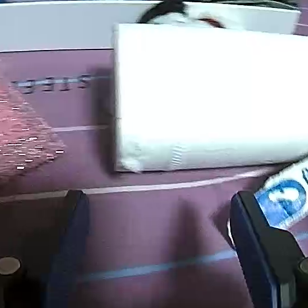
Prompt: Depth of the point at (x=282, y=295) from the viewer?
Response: From where the picture was taken, the point at (x=282, y=295) is about 7.5 cm away.

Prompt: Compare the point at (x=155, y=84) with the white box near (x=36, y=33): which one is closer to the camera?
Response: In the comparison between the point at (x=155, y=84) and the white box near (x=36, y=33), the closer to the camera is the point at (x=155, y=84).

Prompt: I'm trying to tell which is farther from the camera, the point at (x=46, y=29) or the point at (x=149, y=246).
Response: Checking the point at (x=46, y=29) against the point at (x=149, y=246), the farther from the camera turns out to be the point at (x=46, y=29).

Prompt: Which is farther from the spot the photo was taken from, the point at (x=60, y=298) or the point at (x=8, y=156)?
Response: Between the point at (x=8, y=156) and the point at (x=60, y=298), the one that lies farther from the camera is the point at (x=8, y=156).

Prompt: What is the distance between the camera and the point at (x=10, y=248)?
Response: The range from the camera to the point at (x=10, y=248) is 14.5 cm.

